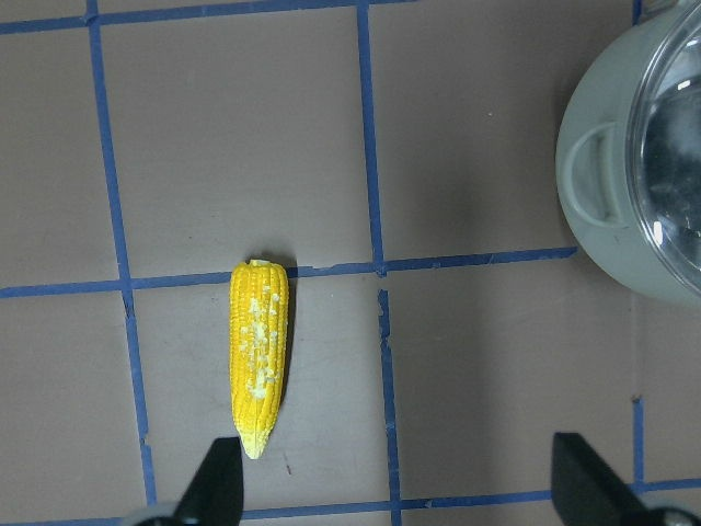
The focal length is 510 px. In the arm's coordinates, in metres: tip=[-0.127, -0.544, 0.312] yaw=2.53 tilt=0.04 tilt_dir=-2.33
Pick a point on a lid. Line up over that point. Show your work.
Lid: at (665, 115)
Spot straight below the gripper: (367, 301)
Offset right in the picture ~ 0.246 m
Offset up in the picture ~ 0.156 m
Picture right, in the arm's axes = (cos(yaw), sin(yaw)) = (cos(2.53), sin(2.53)) = (-0.819, 0.574)
Picture up, in the arm's axes = (-sin(yaw), cos(yaw)) = (-0.574, -0.819)
Move = offset right * picture right + offset up * picture up = 0.246 * (-0.819, 0.574) + 0.156 * (-0.574, -0.819) = (-0.291, 0.013) m
New position = tip + move = (-0.127, -0.544) + (-0.291, 0.013) = (-0.418, -0.531) m
Length of the move = sqrt((-0.291)**2 + 0.013**2) = 0.291 m
Already lined up (within 0.02 m)? 0.291 >= 0.02, so no
